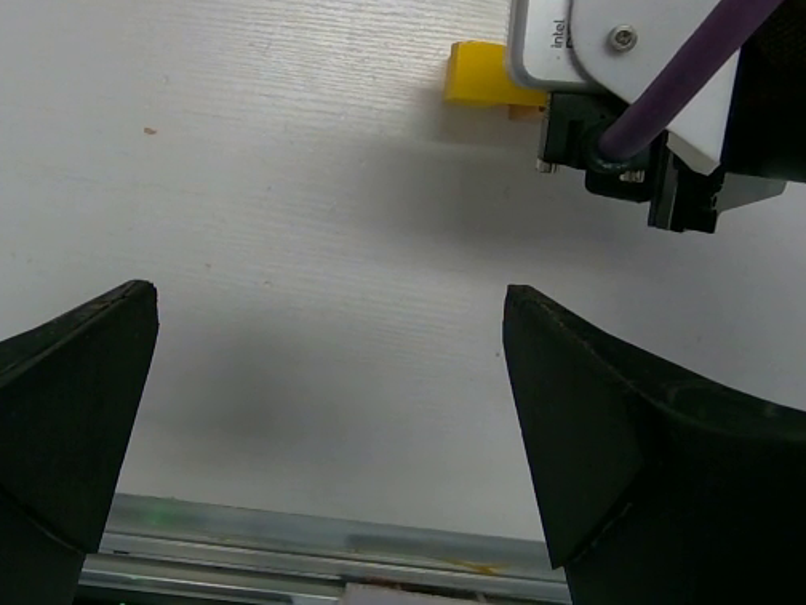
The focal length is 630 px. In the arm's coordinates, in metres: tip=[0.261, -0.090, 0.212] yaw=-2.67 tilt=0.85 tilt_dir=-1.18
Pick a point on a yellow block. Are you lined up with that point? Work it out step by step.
Yellow block: pixel (482, 74)
Spot straight below the gripper: (311, 242)
Offset right in the picture ≈ 0.080 m
Offset up in the picture ≈ 0.082 m
Picture right, in the arm's axes = (cos(yaw), sin(yaw)) = (cos(-2.67), sin(-2.67)) = (-0.891, -0.454)
Picture up, in the arm's axes = (-sin(yaw), cos(yaw)) = (0.454, -0.891)
Move = offset right * picture right + offset up * picture up = 0.080 * (-0.891, -0.454) + 0.082 * (0.454, -0.891) = (-0.034, -0.109) m
Goal = tip + move = (0.261, -0.090) + (-0.034, -0.109) = (0.227, -0.199) m
Distance to move = sqrt((-0.034)^2 + (-0.109)^2) = 0.114 m
Lined up (within 0.02 m)? 0.114 >= 0.02, so no
